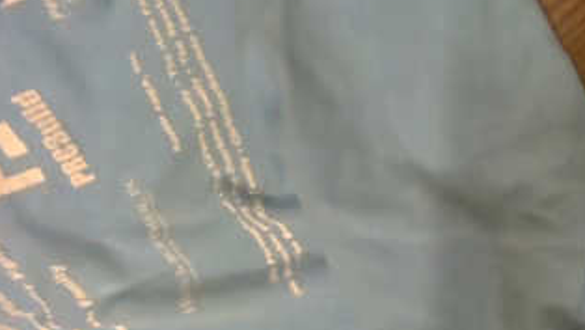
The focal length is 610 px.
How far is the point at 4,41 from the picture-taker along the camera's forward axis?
14.00 inches

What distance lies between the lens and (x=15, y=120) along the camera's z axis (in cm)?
36.6

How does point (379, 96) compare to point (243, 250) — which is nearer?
point (379, 96)

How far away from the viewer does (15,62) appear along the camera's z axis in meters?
0.357

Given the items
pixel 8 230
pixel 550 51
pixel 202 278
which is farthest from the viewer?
pixel 8 230

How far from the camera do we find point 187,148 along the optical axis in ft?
1.091

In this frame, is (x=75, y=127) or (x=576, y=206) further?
(x=75, y=127)

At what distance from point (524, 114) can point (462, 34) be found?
0.152 ft

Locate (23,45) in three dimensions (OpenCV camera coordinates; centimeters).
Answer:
(-13.9, -6.2, 35.2)

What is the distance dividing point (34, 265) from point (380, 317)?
21.3 cm

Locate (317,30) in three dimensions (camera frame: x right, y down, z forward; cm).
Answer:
(1.3, -6.3, 29.4)

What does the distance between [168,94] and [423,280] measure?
163mm

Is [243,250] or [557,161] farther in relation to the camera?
[243,250]

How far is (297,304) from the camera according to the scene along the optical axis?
332mm

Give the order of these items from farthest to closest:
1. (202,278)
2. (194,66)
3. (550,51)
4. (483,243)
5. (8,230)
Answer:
(8,230), (202,278), (194,66), (483,243), (550,51)

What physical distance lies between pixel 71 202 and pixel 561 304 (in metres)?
0.275

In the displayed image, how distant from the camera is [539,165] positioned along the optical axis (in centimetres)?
27.1

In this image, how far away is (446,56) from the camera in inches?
10.85

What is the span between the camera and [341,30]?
0.290m

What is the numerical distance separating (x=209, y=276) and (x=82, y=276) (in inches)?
3.23

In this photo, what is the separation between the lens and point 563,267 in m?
0.276

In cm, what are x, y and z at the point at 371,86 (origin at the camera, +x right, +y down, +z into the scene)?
(3.9, -3.7, 29.1)

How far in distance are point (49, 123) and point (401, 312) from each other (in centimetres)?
21.8
